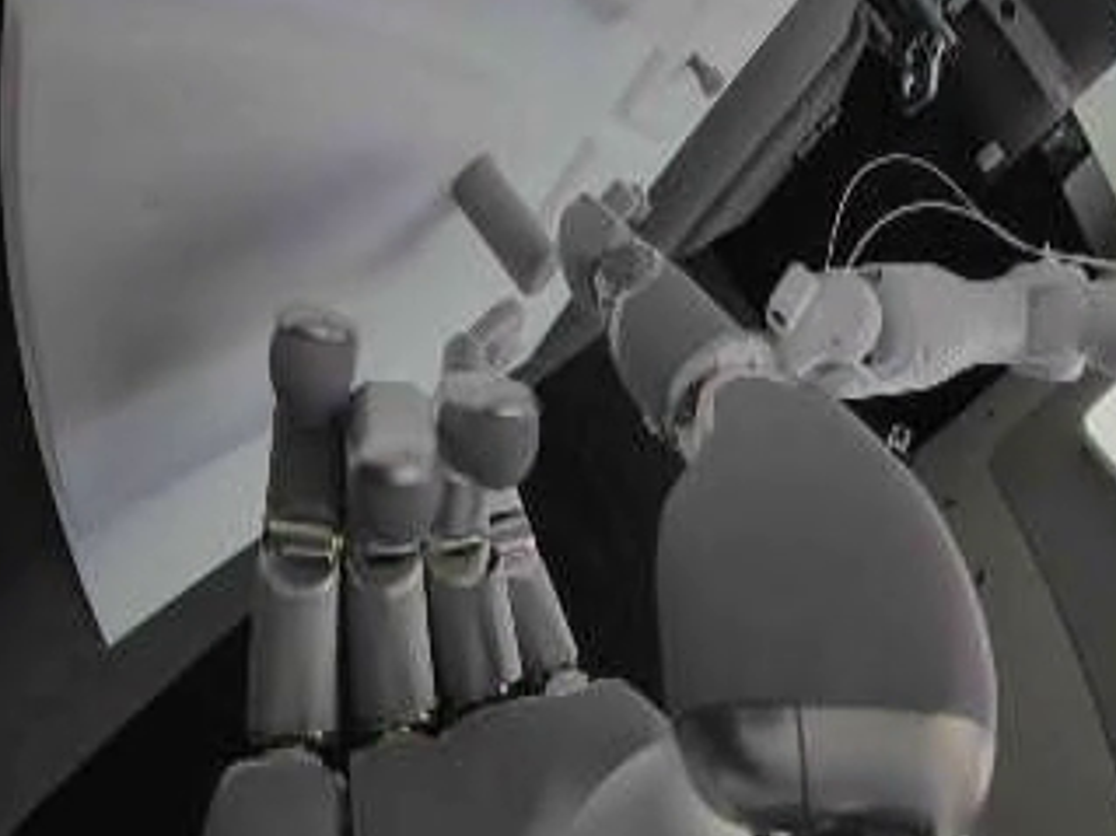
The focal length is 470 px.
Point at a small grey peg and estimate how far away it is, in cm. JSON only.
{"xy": [502, 218], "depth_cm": 13.5}
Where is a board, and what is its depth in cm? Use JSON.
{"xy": [222, 99], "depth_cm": 6.0}
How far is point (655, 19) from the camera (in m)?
0.17
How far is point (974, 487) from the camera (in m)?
2.04
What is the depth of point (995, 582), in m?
1.65
